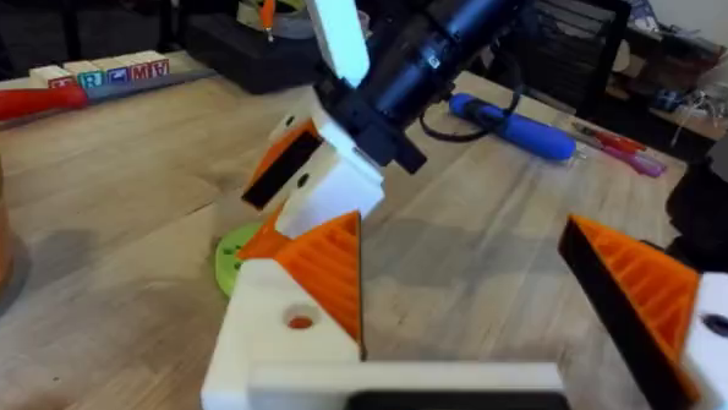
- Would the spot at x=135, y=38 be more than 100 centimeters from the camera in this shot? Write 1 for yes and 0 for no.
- 1
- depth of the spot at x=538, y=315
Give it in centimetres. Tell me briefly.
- Depth: 41.0 centimeters.
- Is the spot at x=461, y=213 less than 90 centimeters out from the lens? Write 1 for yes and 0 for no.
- 1
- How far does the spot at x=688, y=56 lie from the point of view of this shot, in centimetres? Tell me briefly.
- 168.9 centimeters, roughly.
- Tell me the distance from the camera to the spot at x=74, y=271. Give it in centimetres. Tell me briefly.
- That's 32.6 centimeters.
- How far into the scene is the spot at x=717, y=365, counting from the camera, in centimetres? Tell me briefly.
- That's 10.1 centimeters.
